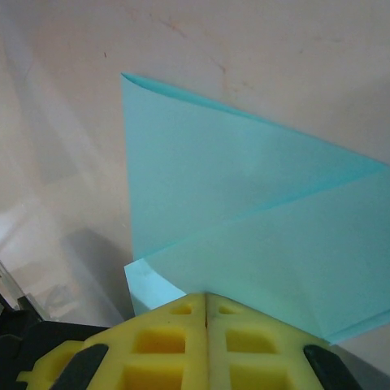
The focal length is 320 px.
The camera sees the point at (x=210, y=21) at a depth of 0.062m.
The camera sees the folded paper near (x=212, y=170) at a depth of 0.076m.
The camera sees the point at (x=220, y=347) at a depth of 0.063m.
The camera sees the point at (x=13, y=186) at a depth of 0.258m.
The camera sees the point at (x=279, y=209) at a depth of 0.065m.
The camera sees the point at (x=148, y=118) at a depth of 0.088m.
